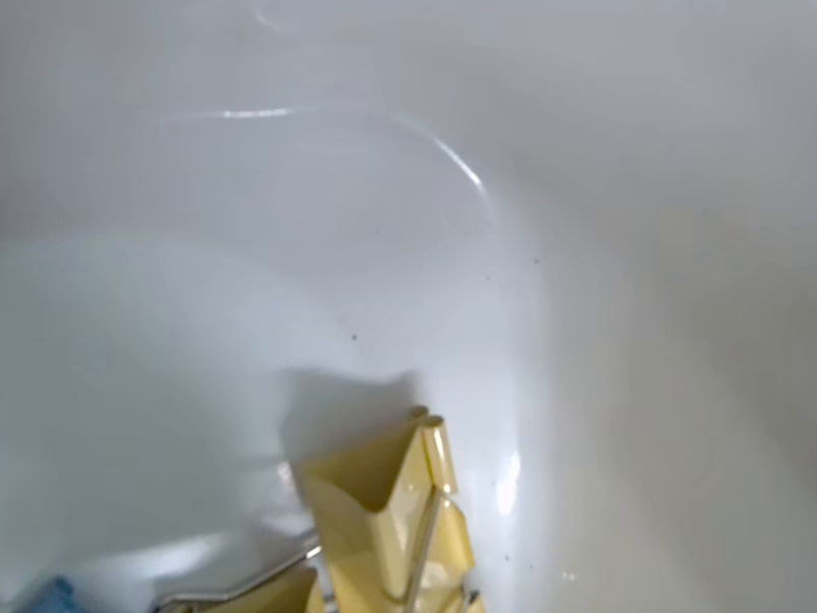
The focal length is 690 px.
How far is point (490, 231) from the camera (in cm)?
11.7
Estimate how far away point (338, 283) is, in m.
0.110
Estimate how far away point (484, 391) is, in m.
0.126
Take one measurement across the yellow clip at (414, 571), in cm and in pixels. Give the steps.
Real size ≈ 2.6 cm
Endpoints: (334, 590), (473, 558)
Size in pixels = sqrt((473 - 334)^2 + (590 - 558)^2) = 143 px
